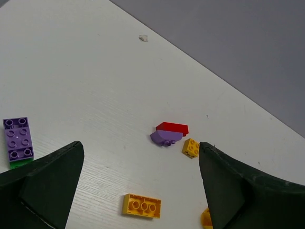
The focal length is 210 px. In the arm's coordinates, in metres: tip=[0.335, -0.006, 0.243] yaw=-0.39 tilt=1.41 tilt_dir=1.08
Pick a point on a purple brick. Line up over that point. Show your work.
Purple brick: at (18, 140)
Going straight down, the gripper lands at: (71, 193)
Offset right in the picture ≈ -0.091 m
Offset up in the picture ≈ 0.062 m
Picture right, in the arm's axes = (cos(yaw), sin(yaw)) = (cos(-0.39), sin(-0.39)) = (0.925, -0.380)
Picture up, in the arm's axes = (-sin(yaw), cos(yaw)) = (0.380, 0.925)
Move = offset right × picture right + offset up × picture up = -0.091 × (0.925, -0.380) + 0.062 × (0.380, 0.925) = (-0.061, 0.092) m
Target = tip + move = (0.335, -0.006) + (-0.061, 0.092) = (0.274, 0.086) m
Length of the move = √((-0.061)² + 0.092²) = 0.110 m
Already lined up (within 0.02 m)? 0.110 ≥ 0.02, so no
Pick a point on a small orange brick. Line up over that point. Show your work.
Small orange brick: at (191, 147)
Going straight down, the gripper lands at: (71, 193)
Offset right in the picture ≈ 0.230 m
Offset up in the picture ≈ 0.114 m
Picture right, in the arm's axes = (cos(yaw), sin(yaw)) = (cos(-0.39), sin(-0.39)) = (0.925, -0.380)
Picture up, in the arm's axes = (-sin(yaw), cos(yaw)) = (0.380, 0.925)
Move = offset right × picture right + offset up × picture up = 0.230 × (0.925, -0.380) + 0.114 × (0.380, 0.925) = (0.256, 0.018) m
Target = tip + move = (0.335, -0.006) + (0.256, 0.018) = (0.591, 0.012) m
Length of the move = √(0.256² + 0.018²) = 0.257 m
Already lined up (within 0.02 m)? 0.257 ≥ 0.02, so no
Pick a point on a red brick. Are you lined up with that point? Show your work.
Red brick: at (172, 127)
Going straight down, the gripper lands at: (71, 193)
Offset right in the picture ≈ 0.172 m
Offset up in the picture ≈ 0.143 m
Picture right, in the arm's axes = (cos(yaw), sin(yaw)) = (cos(-0.39), sin(-0.39)) = (0.925, -0.380)
Picture up, in the arm's axes = (-sin(yaw), cos(yaw)) = (0.380, 0.925)
Move = offset right × picture right + offset up × picture up = 0.172 × (0.925, -0.380) + 0.143 × (0.380, 0.925) = (0.213, 0.067) m
Target = tip + move = (0.335, -0.006) + (0.213, 0.067) = (0.548, 0.061) m
Length of the move = √(0.213² + 0.067²) = 0.223 m
Lined up (within 0.02 m)? 0.223 ≥ 0.02, so no
